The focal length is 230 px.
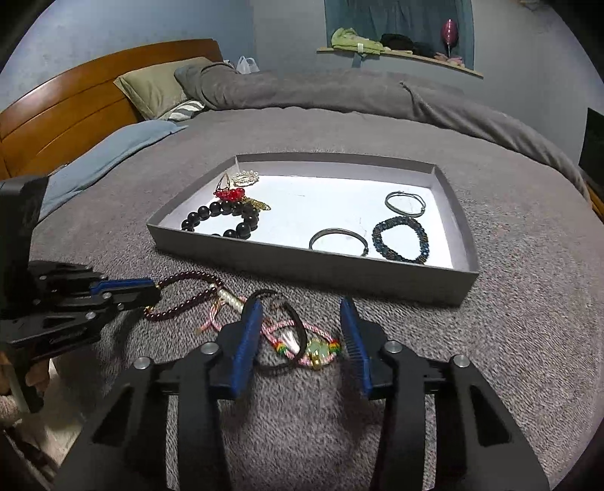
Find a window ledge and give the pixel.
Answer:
[400, 53]

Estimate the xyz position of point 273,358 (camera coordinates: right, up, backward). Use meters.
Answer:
(-0.015, -0.065, -0.126)

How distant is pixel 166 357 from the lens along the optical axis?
0.129 metres

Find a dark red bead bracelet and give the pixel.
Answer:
[185, 298]

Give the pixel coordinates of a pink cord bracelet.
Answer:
(317, 349)

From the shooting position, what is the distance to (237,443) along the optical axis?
9.5 centimetres

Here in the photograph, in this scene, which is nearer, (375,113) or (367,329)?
(367,329)

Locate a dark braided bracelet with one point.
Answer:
[401,239]

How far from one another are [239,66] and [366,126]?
183.9 centimetres

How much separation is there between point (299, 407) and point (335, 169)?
27.6 centimetres

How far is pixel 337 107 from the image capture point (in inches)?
26.52

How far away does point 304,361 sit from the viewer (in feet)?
0.392

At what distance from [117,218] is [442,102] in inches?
34.69

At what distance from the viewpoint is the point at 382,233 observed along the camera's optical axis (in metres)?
0.207

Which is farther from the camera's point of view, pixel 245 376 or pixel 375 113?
pixel 375 113

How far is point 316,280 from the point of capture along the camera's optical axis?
0.163 m

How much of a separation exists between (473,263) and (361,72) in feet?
4.042

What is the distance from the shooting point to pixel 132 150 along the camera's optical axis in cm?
58.0

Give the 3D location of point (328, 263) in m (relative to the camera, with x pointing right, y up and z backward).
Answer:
(0.019, -0.010, -0.150)

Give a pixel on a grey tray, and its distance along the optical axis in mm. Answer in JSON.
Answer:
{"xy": [340, 276], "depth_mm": 154}

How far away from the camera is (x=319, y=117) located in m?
0.607

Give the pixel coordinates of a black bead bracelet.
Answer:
(227, 219)

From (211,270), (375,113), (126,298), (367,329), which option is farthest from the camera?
(375,113)
